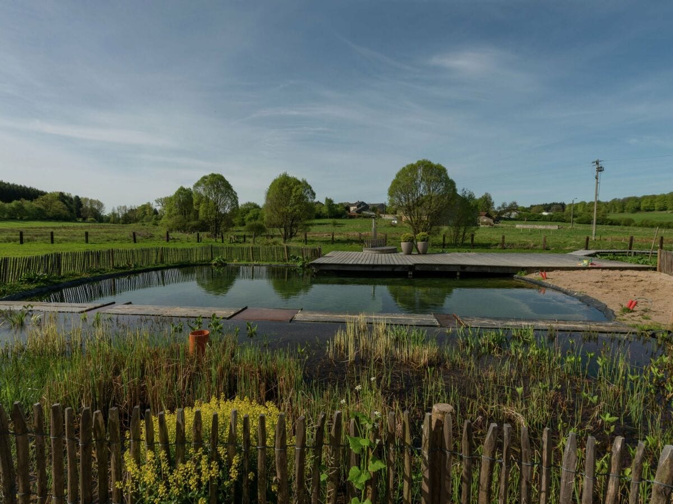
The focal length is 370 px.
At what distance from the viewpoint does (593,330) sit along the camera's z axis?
6.21 metres

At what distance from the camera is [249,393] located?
320 centimetres

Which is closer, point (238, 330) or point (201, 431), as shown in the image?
point (201, 431)

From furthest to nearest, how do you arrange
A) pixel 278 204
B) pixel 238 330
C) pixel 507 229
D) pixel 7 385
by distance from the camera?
pixel 507 229 → pixel 278 204 → pixel 238 330 → pixel 7 385

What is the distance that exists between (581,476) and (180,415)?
251cm

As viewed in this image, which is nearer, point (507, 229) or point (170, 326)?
point (170, 326)

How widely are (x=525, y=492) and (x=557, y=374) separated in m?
2.97

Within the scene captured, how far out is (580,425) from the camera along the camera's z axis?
129 inches

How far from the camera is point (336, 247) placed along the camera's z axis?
25.3 metres

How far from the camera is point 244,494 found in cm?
206

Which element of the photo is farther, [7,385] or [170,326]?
[170,326]

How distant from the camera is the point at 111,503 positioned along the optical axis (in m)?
2.25

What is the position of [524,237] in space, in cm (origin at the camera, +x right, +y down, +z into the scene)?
(1922, -152, 3778)

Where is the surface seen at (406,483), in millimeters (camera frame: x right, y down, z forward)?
(374, 1238, 1979)

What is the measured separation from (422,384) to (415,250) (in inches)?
762

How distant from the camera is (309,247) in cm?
1814

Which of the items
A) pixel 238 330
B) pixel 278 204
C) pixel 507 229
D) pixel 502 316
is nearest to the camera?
pixel 238 330

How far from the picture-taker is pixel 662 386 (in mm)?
3994

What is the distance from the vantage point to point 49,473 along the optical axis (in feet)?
8.32

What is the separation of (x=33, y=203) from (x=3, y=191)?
16.4 meters

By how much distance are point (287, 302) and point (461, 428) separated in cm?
717

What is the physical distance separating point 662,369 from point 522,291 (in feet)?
24.9

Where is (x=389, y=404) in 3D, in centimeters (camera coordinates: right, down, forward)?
(52, 149, 362)
